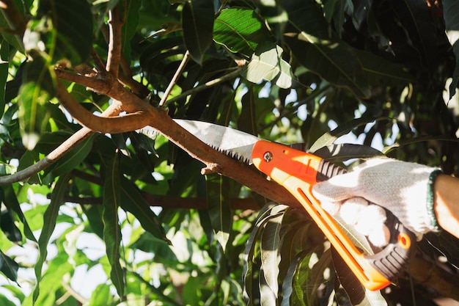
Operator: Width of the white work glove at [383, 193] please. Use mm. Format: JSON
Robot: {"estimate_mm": 119}
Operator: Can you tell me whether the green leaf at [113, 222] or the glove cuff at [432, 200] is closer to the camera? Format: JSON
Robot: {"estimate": "glove cuff"}
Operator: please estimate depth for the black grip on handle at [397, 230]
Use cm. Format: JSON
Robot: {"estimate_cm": 107.0}
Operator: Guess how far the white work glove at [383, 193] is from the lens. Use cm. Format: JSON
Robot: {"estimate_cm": 106.6}
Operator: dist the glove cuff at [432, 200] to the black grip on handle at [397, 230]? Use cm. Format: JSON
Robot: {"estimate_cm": 7.8}
